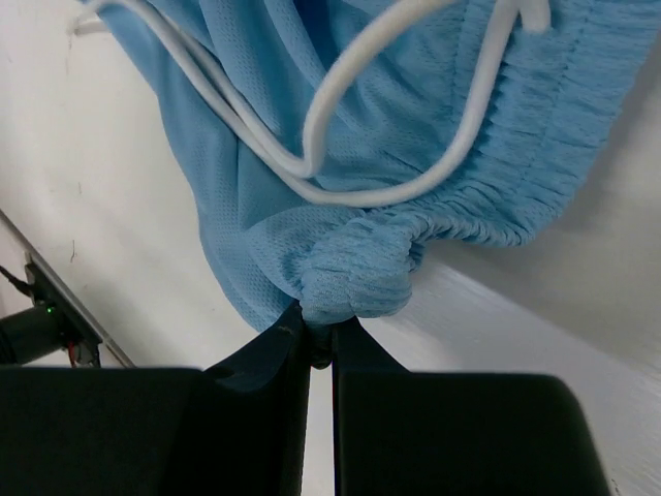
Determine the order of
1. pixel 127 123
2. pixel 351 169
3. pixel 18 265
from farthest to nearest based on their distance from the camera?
1. pixel 18 265
2. pixel 127 123
3. pixel 351 169

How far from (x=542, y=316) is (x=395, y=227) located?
6.8cm

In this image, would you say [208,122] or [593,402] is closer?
[593,402]

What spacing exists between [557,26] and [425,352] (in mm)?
135

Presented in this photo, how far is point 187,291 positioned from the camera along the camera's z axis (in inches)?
12.02

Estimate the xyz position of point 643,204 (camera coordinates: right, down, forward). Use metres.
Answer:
(0.092, -0.015, 0.117)

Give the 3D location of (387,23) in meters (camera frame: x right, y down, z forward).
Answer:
(0.016, -0.068, 0.116)

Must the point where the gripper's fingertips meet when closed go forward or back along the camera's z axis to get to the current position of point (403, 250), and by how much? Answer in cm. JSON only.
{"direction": "back", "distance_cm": 2.7}

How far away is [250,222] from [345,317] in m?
0.072

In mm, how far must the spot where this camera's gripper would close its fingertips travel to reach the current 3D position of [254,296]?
32

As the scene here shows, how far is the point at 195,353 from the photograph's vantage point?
0.330 m

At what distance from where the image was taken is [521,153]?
11.9 centimetres

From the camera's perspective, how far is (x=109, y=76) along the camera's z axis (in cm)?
27.7

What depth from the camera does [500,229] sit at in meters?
0.125

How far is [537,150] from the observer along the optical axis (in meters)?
0.117

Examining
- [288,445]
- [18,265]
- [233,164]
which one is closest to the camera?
[288,445]

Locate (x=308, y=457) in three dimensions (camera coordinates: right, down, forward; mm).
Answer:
(-5, 44, 87)

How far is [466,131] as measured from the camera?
4.84 inches

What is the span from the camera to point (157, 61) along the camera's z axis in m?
0.201

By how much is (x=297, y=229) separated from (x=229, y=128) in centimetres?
6.5

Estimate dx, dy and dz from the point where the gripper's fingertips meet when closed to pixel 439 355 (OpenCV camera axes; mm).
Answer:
(54, 27, 31)

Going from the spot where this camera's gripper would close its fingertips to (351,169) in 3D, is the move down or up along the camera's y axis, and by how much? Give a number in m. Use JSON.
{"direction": "up", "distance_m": 0.051}

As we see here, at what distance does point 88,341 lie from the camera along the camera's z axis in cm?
47.3

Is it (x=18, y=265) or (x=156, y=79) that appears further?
(x=18, y=265)

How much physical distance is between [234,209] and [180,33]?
0.281 feet

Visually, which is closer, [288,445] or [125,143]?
[288,445]

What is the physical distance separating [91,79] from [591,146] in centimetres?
32.6
